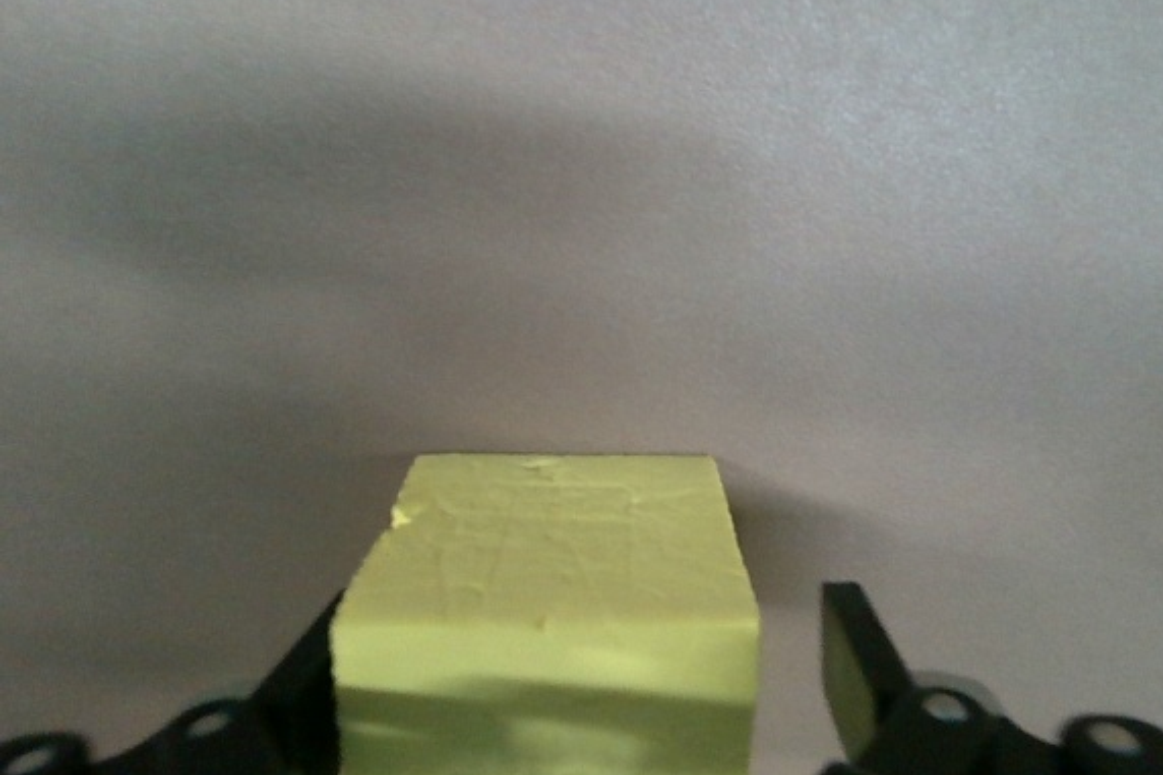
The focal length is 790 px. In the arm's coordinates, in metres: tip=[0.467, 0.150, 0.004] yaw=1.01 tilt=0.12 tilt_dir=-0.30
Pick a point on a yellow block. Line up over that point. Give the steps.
Yellow block: pixel (543, 623)
Going straight down, the gripper lands at: (603, 598)
Offset right in the image ≈ -0.006 m
Offset up in the image ≈ 0.027 m (measured parallel to the ground, though from here the point appears below the landing spot)
Image right, in the arm's axes = (cos(yaw), sin(yaw)) = (cos(1.01), sin(1.01)) = (0.532, 0.847)
Image up, in the arm's axes = (-sin(yaw), cos(yaw)) = (-0.847, 0.532)
Move = offset right * image right + offset up * image up = -0.006 * (0.532, 0.847) + 0.027 * (-0.847, 0.532) = (-0.026, 0.009) m
Target = tip + move = (0.467, 0.150) + (-0.026, 0.009) = (0.441, 0.159) m
Distance to move = sqrt((-0.026)^2 + 0.009^2) = 0.028 m
Lined up before the move (within 0.02 m)? 0.028 >= 0.02, so no
